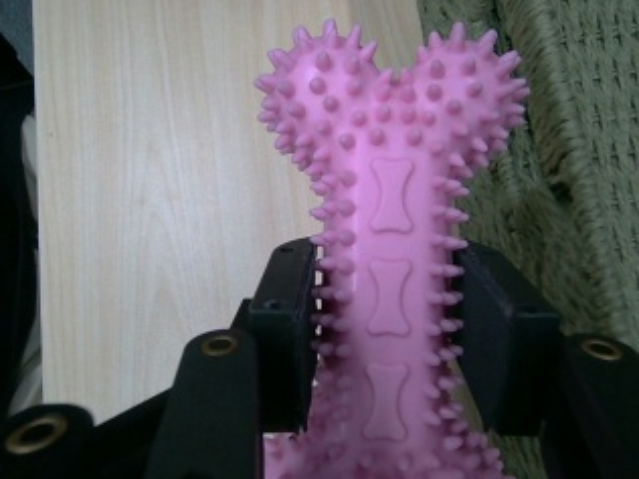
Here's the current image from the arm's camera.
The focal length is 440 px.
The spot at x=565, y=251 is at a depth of 228 mm.
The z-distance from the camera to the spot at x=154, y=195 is 257 mm.
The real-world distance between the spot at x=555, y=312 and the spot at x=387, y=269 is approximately 27 mm.
